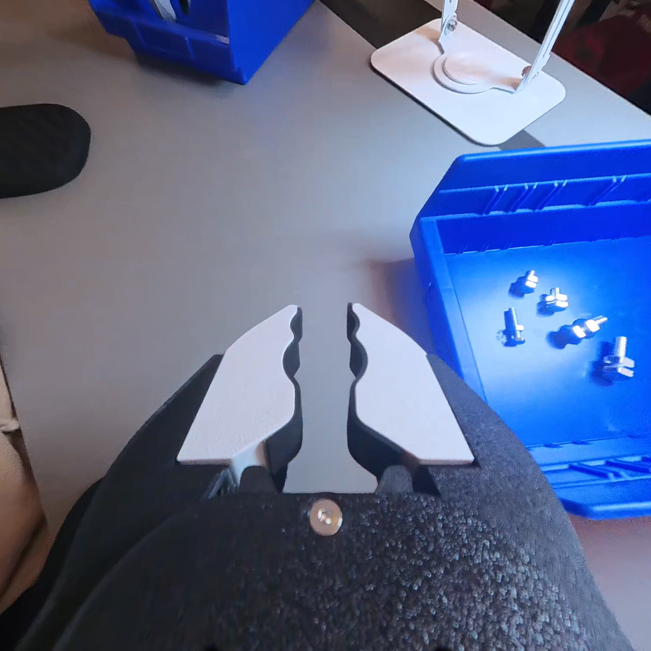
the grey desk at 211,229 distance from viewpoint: 293 millimeters
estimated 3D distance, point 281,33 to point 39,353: 503 millimeters
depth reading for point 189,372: 243 millimeters
